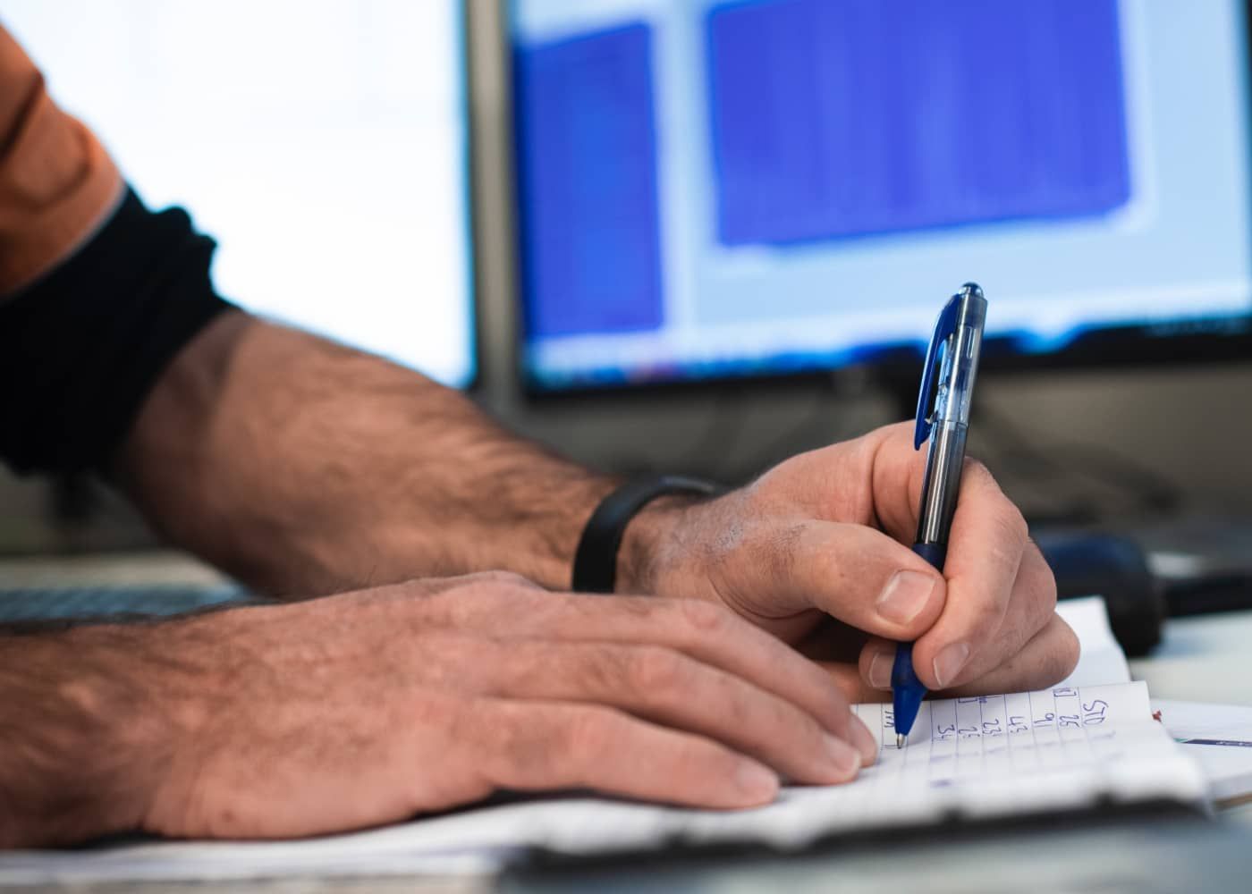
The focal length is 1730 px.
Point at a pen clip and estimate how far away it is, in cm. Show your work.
Pixel: (930, 366)
Endpoints: (914, 449), (953, 296)
Span in the image = √((953 − 914)² + (449 − 296)²) = 158 px
Real span ≈ 4.6 cm
Distance from the camera = focal length × real span / span in the image = 1730 × 4.6 / 158 = 50.4 cm
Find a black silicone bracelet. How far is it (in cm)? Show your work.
Pixel: (615, 526)
Endpoints: (573, 575), (676, 475)
Span in the image = √((676 − 573)² + (575 − 475)²) = 144 px
Real span ≈ 5.0 cm
Distance from the camera = focal length × real span / span in the image = 1730 × 5.0 / 144 = 60.1 cm
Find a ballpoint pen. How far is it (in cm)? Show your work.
Pixel: (941, 463)
Endpoints: (899, 746), (967, 283)
Span in the image = √((967 − 899)² + (746 − 283)²) = 468 px
Real span ≈ 13.2 cm
Distance from the camera = focal length × real span / span in the image = 1730 × 13.2 / 468 = 48.8 cm
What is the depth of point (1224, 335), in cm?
82.4
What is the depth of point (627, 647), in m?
0.432
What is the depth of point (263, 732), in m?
0.431
